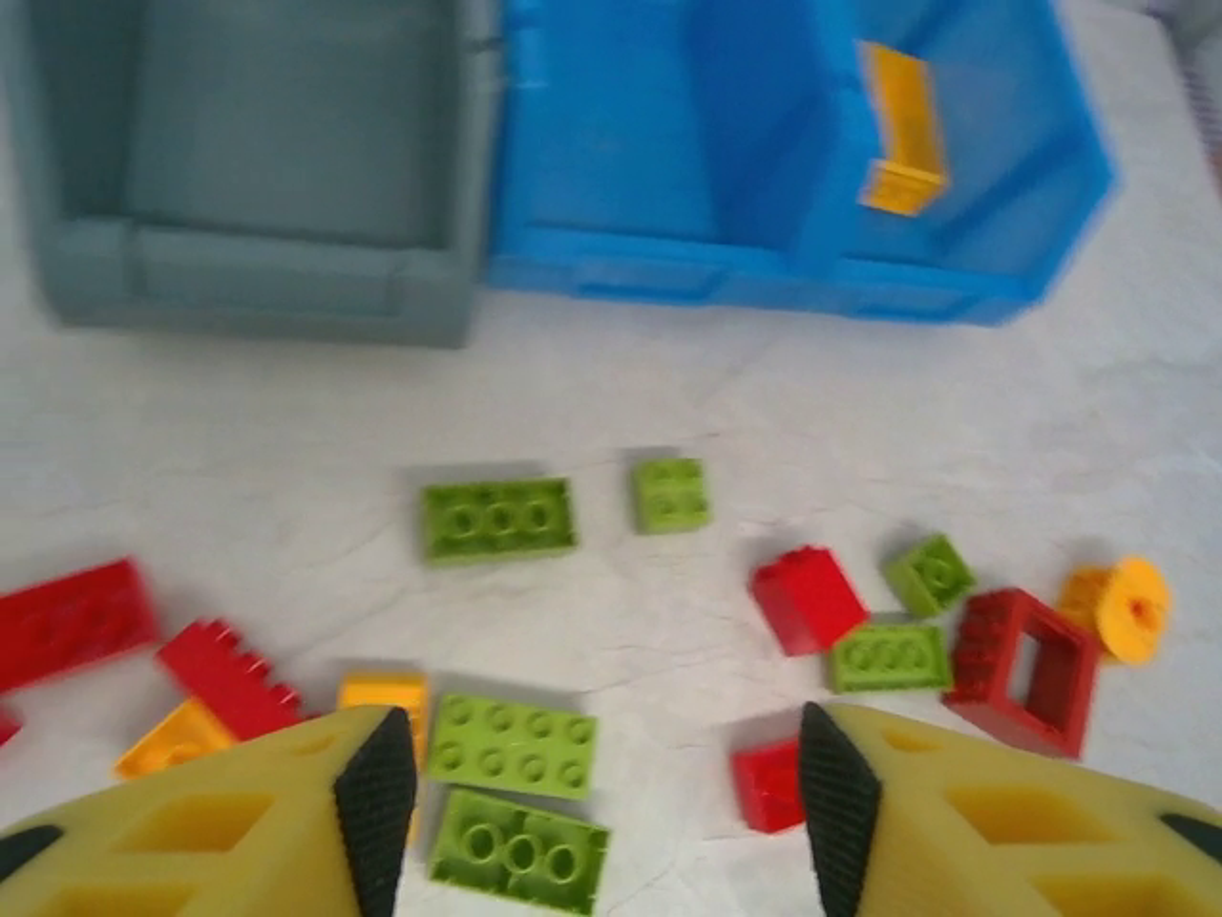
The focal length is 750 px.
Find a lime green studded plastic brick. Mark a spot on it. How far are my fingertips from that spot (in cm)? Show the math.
Where the fingertips would meet: at (606, 744), depth: about 9.3 cm
Lime green studded plastic brick: at (499, 849), depth: about 27.3 cm
Forward = object depth - fingertip depth = 27.3 - 9.3 = 18.0 cm
Right of the fingertips: about -3.8 cm
Down from the fingertips: about 10.7 cm
Distance = sqrt(forward^2 + right^2 + down^2) = sqrt(18.0^2 + (-3.8)^2 + 10.7^2) = 21.3 cm
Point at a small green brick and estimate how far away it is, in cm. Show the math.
Pixel: (930, 577)
Opposite edges: (900, 598), (959, 558)
Span in the image = sqrt((959 - 900)^2 + (598 - 558)^2) = 71 px
Physical span: about 3.7 cm
Distance = focal length * physical span / span in the image = 750 * 3.7 / 71 = 39.1 cm
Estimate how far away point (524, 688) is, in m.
0.313
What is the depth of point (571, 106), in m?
0.414
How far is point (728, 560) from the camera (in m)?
0.361
